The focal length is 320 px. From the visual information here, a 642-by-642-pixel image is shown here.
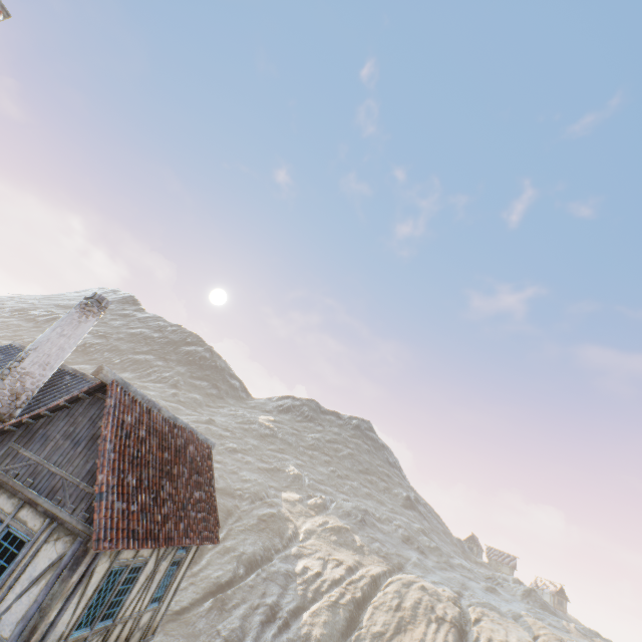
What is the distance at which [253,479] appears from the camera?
5428cm

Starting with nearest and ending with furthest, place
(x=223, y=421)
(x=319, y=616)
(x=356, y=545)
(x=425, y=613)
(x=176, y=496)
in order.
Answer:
(x=176, y=496), (x=319, y=616), (x=425, y=613), (x=356, y=545), (x=223, y=421)

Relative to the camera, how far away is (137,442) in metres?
8.91

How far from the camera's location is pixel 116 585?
7.91 metres

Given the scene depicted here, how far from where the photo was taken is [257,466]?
61406mm

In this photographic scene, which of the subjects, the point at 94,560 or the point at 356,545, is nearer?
the point at 94,560

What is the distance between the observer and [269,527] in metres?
41.5

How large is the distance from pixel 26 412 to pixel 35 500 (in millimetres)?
4020

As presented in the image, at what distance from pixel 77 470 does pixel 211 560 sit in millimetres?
32383

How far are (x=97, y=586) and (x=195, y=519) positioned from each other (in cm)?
389

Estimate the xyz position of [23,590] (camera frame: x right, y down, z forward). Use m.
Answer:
(-5.94, 5.38, 6.41)

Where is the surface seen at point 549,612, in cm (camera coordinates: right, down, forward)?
(3648, 4658, 5131)

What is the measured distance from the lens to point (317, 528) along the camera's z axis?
47.3m

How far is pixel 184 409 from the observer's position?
79.2 meters

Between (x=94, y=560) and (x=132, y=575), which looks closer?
(x=94, y=560)

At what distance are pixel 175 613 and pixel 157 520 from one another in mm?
25306

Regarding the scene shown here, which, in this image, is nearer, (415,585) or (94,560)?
(94,560)

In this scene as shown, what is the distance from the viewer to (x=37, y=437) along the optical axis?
796cm

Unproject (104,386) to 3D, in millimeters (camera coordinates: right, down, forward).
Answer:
(-5756, 1749, 8547)

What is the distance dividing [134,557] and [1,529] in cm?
294

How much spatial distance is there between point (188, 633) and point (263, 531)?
16475mm

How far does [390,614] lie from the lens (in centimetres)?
3234

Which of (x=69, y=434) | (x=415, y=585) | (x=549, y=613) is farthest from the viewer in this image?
(x=549, y=613)
